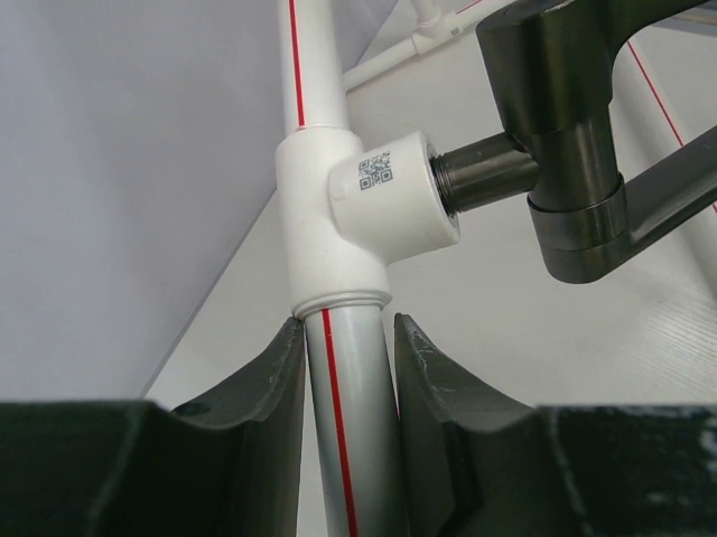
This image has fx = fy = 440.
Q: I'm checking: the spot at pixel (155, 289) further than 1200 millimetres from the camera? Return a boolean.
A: false
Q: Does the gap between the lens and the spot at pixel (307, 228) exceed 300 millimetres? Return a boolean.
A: false
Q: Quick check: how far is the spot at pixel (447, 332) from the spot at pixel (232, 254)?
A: Looks like 466 millimetres.
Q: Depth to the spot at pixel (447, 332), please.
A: Roughly 578 millimetres from the viewpoint.
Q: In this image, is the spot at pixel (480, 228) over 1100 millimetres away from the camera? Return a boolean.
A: false
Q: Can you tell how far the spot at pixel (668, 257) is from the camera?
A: 493 millimetres, roughly.
